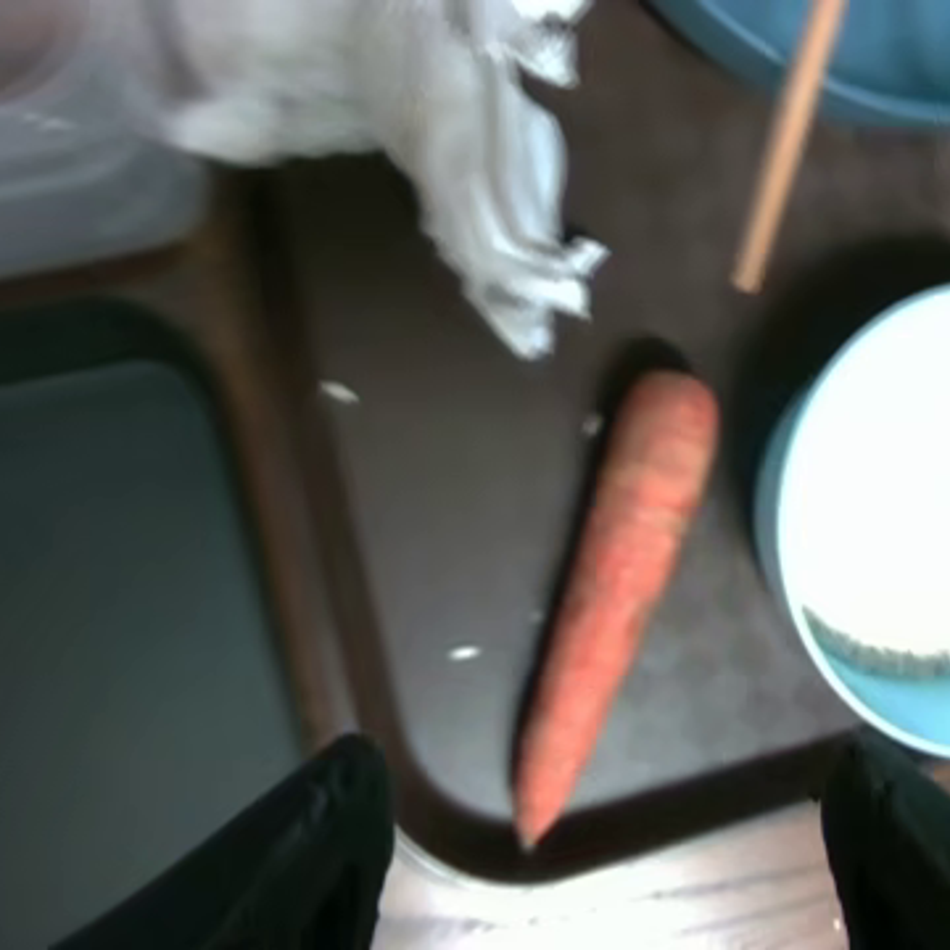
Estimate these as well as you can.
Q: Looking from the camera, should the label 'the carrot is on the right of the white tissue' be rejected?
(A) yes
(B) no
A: B
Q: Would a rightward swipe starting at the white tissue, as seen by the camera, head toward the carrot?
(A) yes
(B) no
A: A
